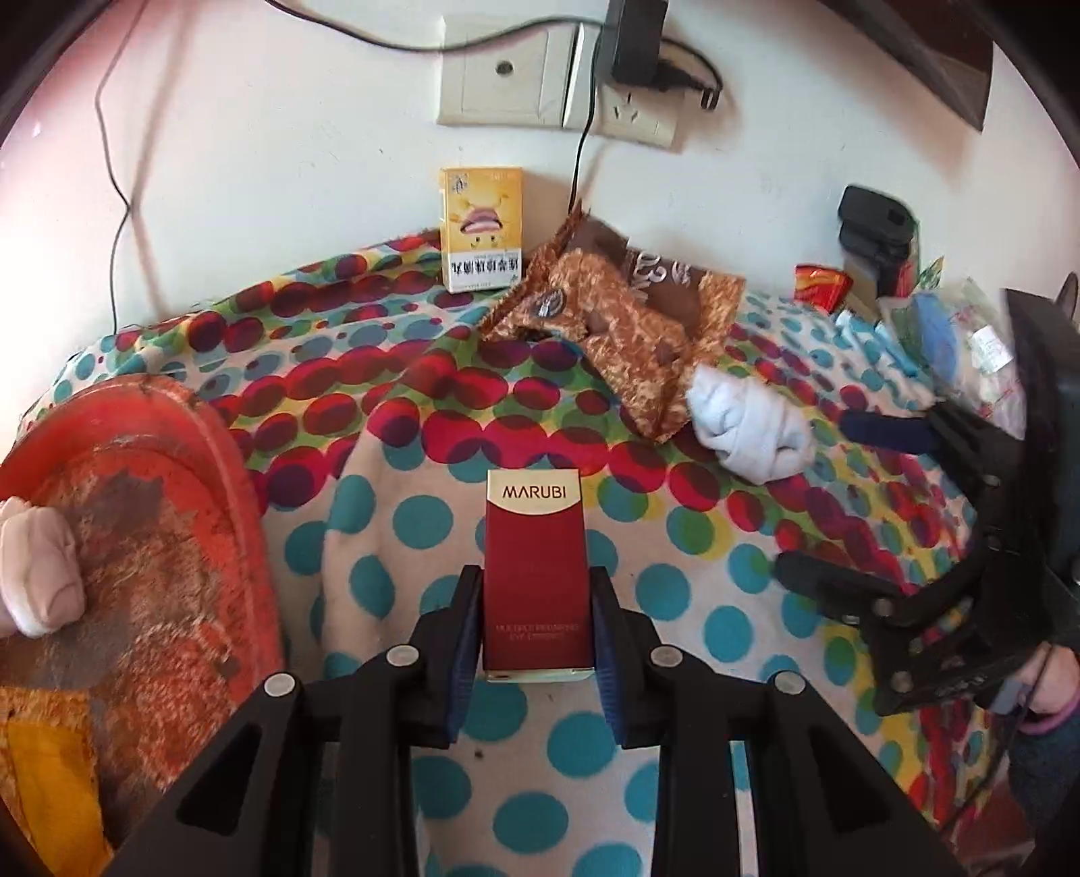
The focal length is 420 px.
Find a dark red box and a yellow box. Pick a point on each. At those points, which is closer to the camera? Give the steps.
Dark red box: pixel (534, 573), depth ≈ 10.2 cm
Yellow box: pixel (480, 229), depth ≈ 22.8 cm
Depths: 10.2 < 22.8
Closer to the camera: dark red box
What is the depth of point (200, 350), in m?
0.20
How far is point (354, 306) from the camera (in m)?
0.24
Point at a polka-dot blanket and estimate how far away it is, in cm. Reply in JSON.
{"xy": [405, 540], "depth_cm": 15.3}
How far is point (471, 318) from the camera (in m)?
0.23
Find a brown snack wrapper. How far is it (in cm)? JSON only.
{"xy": [607, 316], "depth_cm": 17.9}
